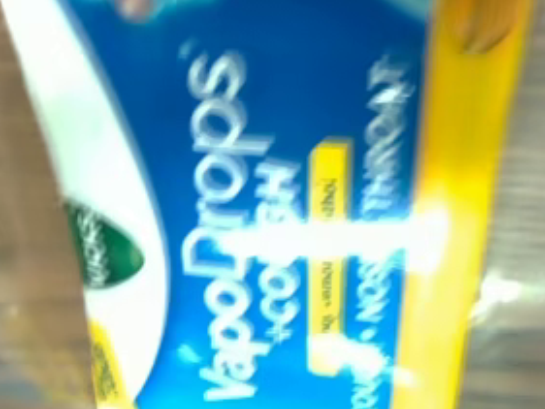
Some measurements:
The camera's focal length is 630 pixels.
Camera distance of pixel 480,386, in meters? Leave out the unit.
0.162
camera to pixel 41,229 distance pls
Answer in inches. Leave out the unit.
6.6
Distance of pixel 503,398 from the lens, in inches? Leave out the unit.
6.4
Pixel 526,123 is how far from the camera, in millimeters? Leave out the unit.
128
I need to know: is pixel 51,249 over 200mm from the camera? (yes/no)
no
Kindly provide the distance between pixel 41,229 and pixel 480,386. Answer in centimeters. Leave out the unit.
12.2
